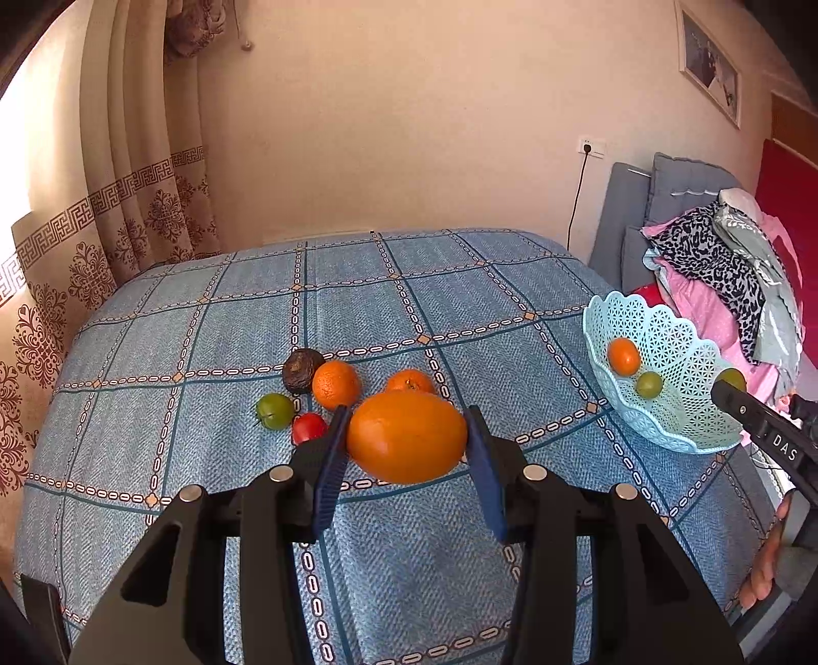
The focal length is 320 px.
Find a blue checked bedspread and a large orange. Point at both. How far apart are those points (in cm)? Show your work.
Blue checked bedspread: at (166, 372), depth ≈ 25.4 cm
Large orange: at (404, 437), depth ≈ 9.9 cm
Gap across the image ≈ 24.5 cm
Depth gap = 25.4 − 9.9 = 15.5 cm
Straight-line distance = √(gap across the image² + depth gap²) = √(24.5² + 15.5²) = 29.0 cm
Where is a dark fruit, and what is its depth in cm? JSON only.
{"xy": [302, 363], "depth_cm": 25.5}
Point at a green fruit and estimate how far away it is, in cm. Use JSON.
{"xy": [274, 409], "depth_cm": 21.9}
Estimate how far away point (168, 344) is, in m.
0.281
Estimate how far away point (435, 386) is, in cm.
27.1
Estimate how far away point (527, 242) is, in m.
0.510
